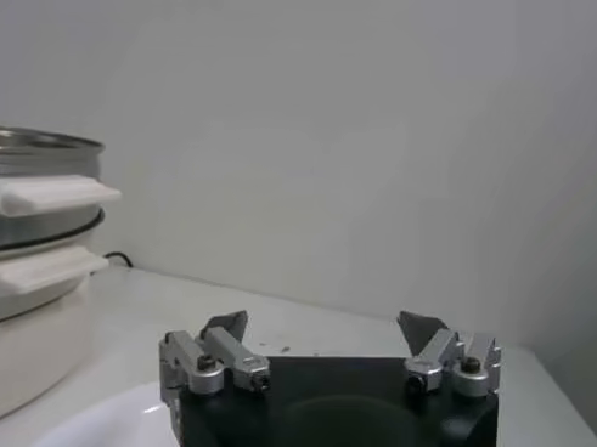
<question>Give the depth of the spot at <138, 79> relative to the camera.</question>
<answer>About 63.2 cm</answer>
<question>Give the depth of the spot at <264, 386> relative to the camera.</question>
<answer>About 14.3 cm</answer>
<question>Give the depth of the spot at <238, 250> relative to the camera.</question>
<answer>About 63.7 cm</answer>
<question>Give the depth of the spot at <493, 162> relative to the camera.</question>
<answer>About 53.8 cm</answer>
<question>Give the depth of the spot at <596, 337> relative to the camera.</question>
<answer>About 55.5 cm</answer>
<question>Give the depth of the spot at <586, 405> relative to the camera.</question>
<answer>About 58.1 cm</answer>
